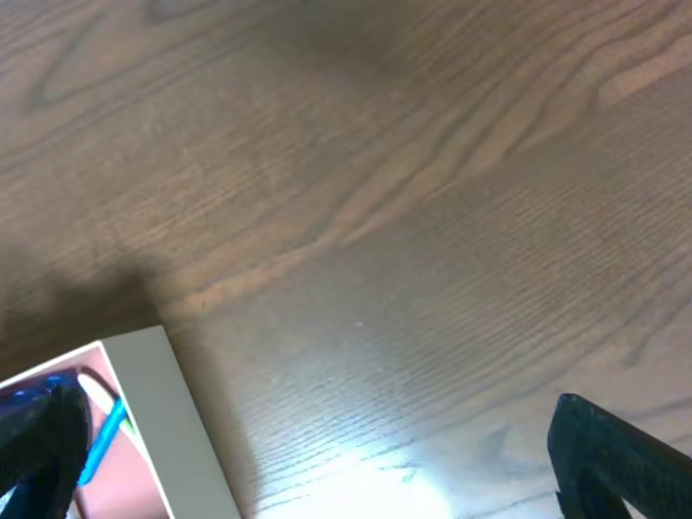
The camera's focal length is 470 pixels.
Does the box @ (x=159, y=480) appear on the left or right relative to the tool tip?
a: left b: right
a
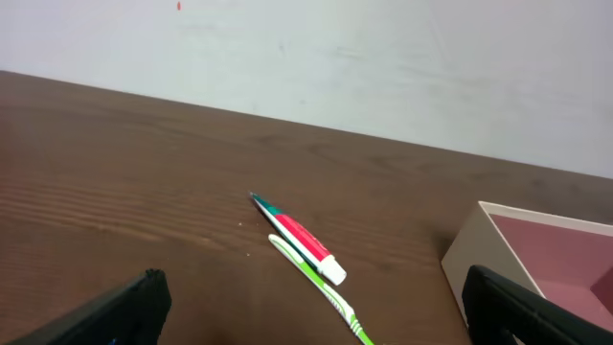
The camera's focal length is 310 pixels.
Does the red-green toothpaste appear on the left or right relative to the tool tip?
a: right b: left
b
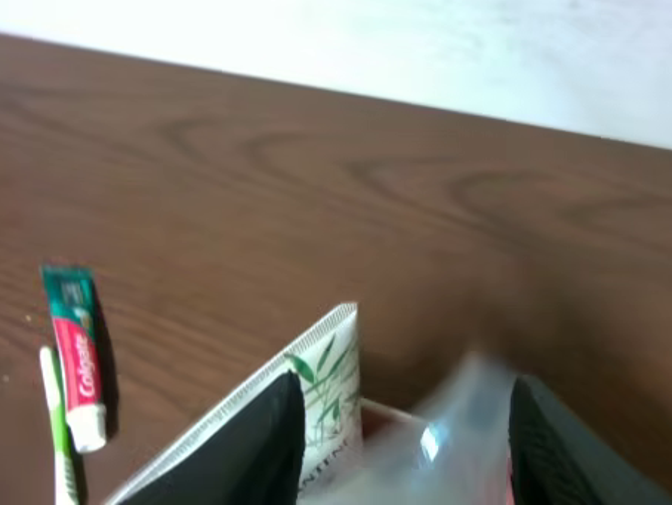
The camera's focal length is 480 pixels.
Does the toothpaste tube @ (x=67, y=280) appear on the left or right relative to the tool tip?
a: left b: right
a
